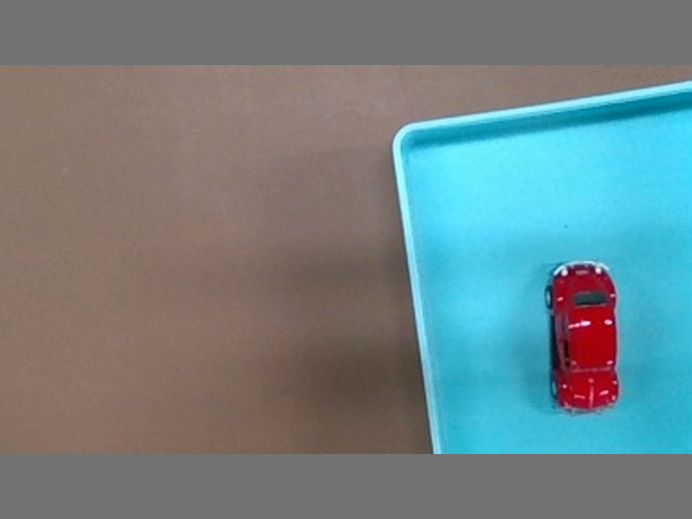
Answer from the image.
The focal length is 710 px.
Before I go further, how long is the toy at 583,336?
roughly 10.7 centimetres
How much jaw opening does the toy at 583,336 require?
roughly 4.6 centimetres
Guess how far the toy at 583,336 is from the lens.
roughly 49.5 centimetres
